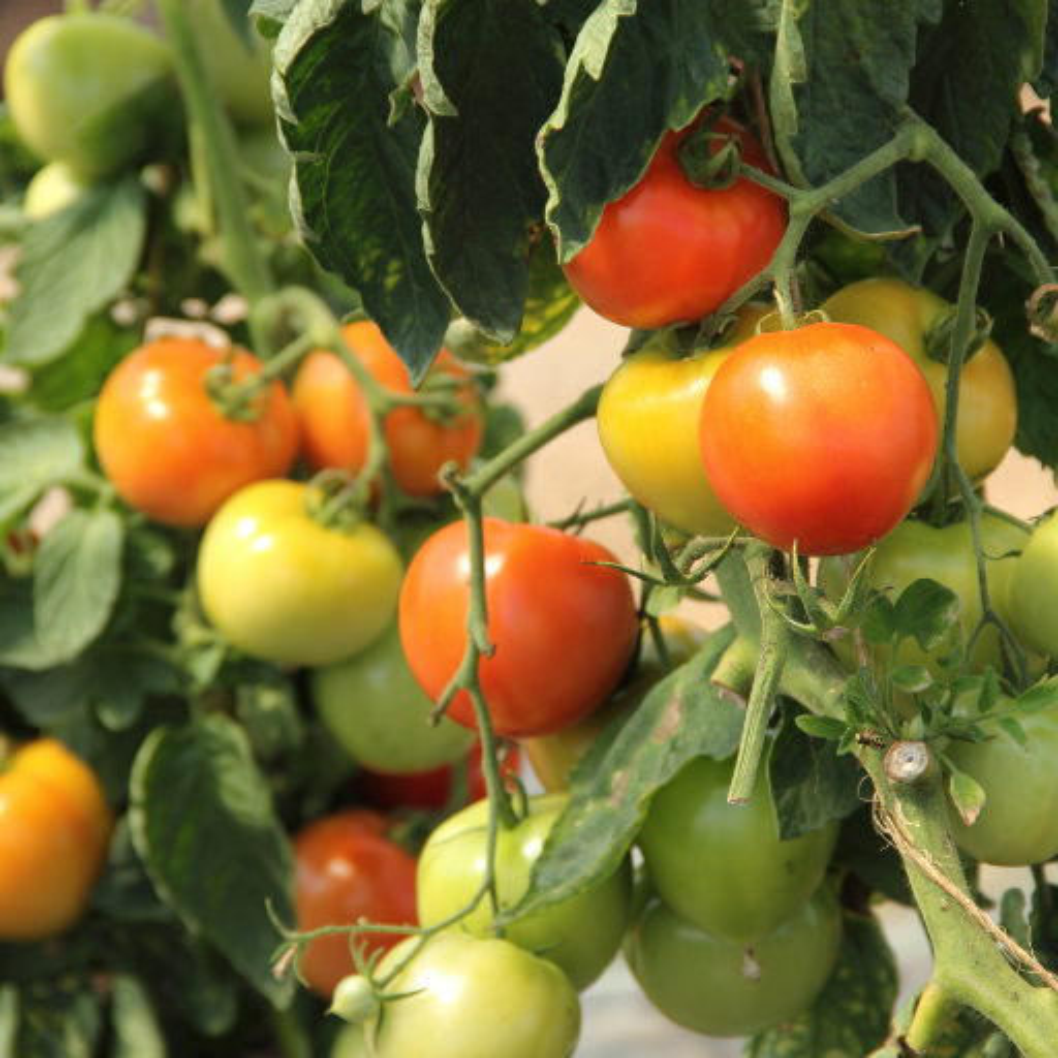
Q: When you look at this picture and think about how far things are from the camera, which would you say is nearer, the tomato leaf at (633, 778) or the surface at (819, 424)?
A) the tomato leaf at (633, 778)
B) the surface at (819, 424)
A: B)
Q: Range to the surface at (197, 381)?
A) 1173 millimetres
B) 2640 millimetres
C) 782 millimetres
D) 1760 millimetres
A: C)
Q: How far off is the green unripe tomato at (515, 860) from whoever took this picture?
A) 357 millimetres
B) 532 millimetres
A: B)
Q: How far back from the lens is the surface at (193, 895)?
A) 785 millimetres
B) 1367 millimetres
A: A)
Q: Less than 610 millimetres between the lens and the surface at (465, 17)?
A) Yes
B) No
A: A)
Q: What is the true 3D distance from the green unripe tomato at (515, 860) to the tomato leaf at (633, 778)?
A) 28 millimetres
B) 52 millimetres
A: B)
